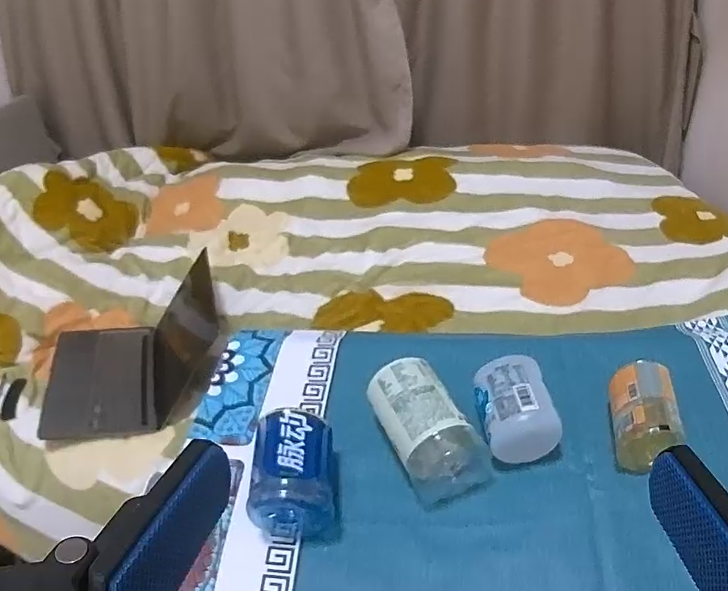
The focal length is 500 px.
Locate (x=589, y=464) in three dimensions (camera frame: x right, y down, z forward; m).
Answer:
(0.184, 0.143, 0.369)

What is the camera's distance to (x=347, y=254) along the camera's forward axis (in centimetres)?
100.9

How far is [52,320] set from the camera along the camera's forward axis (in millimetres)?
897

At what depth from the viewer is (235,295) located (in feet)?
3.094

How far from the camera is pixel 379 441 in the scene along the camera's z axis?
0.424 m

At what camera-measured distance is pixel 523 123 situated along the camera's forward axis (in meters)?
1.446

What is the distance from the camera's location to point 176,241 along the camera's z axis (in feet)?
3.700

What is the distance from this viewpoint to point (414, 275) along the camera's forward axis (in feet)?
3.031

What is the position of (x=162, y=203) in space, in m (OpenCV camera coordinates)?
(-0.562, -0.252, 1.287)

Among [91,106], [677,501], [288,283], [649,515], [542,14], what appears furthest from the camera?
[91,106]

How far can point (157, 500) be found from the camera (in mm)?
88

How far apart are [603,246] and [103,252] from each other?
1134 millimetres

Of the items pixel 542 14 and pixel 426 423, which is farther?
pixel 542 14

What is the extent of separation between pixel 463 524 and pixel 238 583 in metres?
0.181

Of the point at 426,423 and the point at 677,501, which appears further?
the point at 426,423

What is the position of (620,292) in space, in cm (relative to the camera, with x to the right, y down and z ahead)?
(45.5, -0.7, 81.0)

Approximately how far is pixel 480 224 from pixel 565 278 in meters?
0.234

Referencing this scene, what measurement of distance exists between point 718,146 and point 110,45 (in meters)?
1.862

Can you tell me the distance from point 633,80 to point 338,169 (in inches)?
38.58

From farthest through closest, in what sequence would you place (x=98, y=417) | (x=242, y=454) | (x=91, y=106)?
(x=91, y=106) > (x=98, y=417) > (x=242, y=454)

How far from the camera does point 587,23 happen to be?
1.225 metres

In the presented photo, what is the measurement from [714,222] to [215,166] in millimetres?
1317

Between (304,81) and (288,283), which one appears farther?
(304,81)
